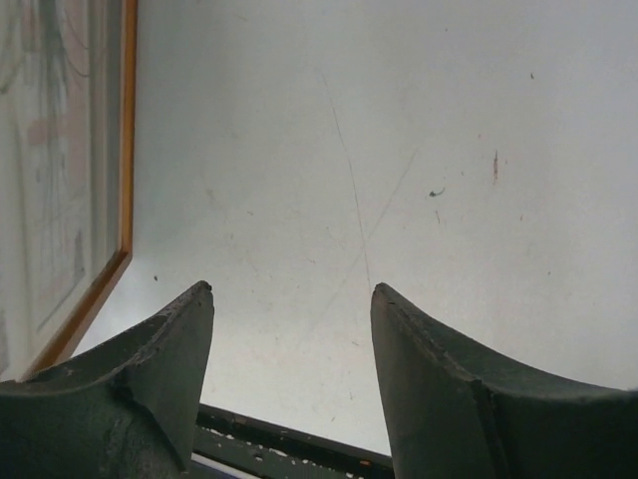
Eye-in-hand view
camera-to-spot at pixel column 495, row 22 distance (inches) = 11.6
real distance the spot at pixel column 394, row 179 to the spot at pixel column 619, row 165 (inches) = 5.8
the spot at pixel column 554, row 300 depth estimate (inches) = 12.4
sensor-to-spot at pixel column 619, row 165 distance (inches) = 11.0
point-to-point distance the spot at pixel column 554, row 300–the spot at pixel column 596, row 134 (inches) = 4.6
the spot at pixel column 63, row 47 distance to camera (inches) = 10.9
